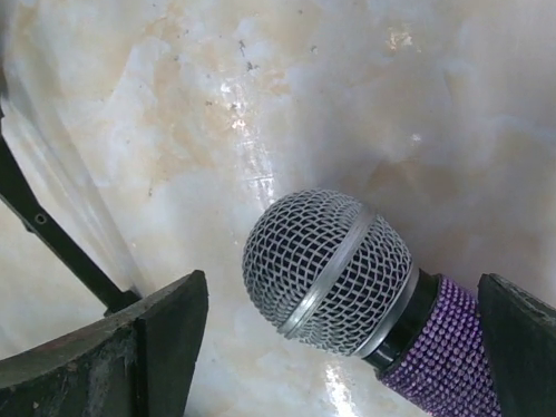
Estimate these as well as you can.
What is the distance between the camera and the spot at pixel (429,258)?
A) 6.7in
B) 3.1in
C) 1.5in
A
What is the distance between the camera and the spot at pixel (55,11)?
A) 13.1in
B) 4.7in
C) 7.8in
C
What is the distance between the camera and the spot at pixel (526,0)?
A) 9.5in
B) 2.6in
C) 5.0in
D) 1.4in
C
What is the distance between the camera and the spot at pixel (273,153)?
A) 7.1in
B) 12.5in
A
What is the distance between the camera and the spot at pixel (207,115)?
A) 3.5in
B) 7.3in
B
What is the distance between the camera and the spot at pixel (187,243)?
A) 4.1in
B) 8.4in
B
